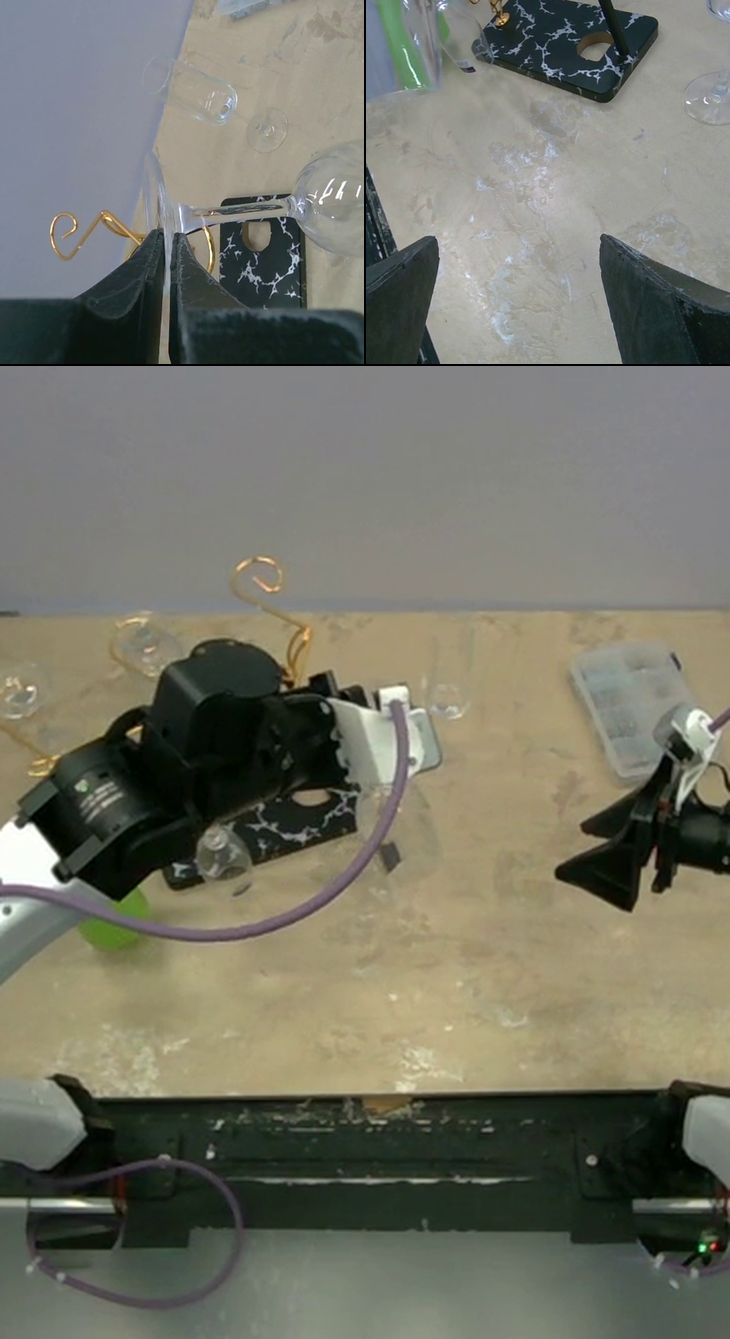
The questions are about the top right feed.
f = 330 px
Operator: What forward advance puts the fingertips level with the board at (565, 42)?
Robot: 39.2 cm
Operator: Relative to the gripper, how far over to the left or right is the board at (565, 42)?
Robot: 6.6 cm right
